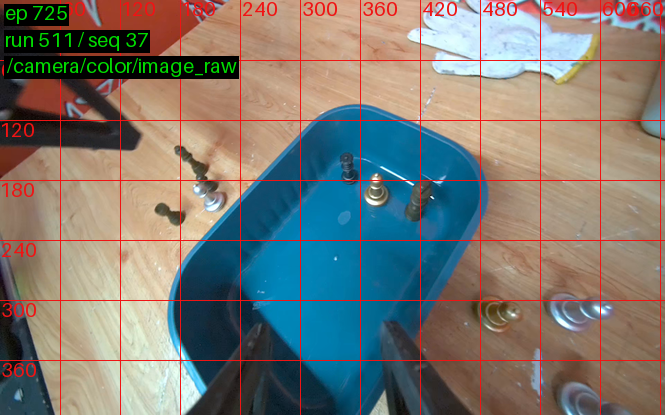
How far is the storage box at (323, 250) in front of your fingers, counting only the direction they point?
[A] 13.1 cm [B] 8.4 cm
A
